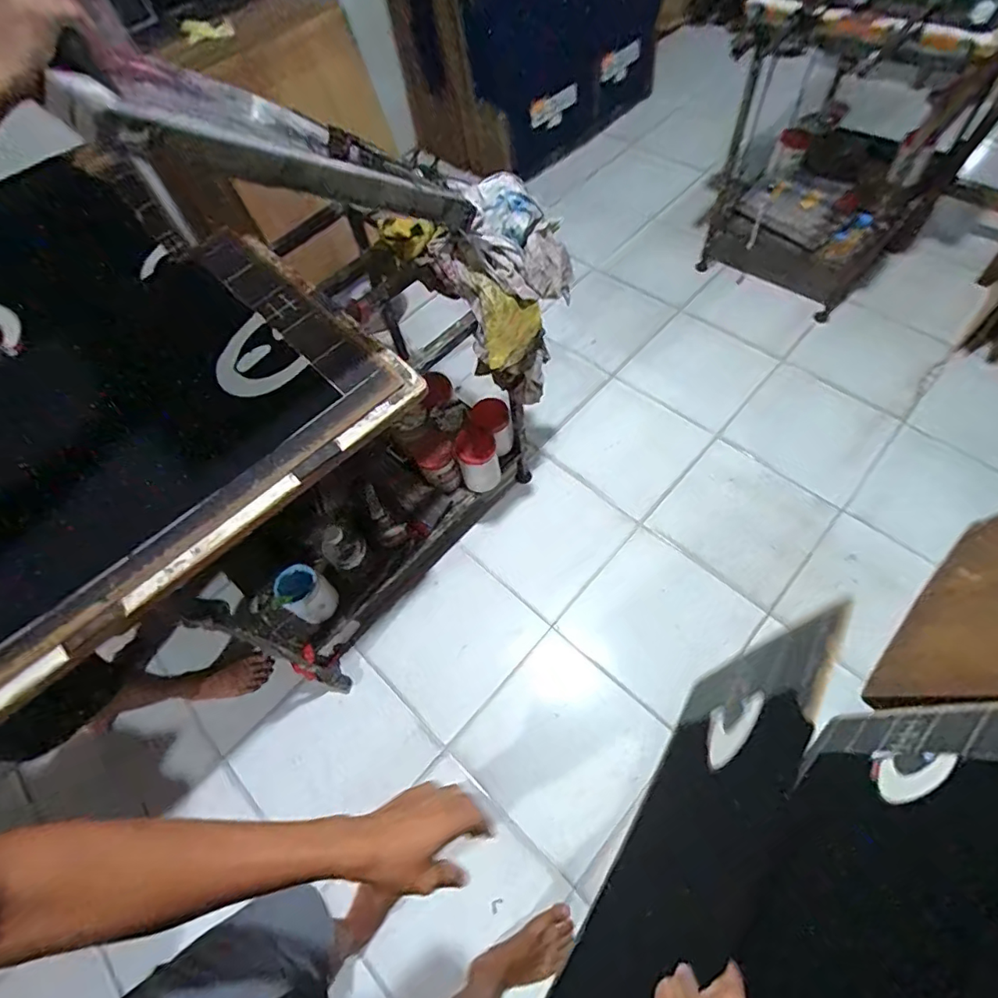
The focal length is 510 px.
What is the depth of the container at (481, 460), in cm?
131.2
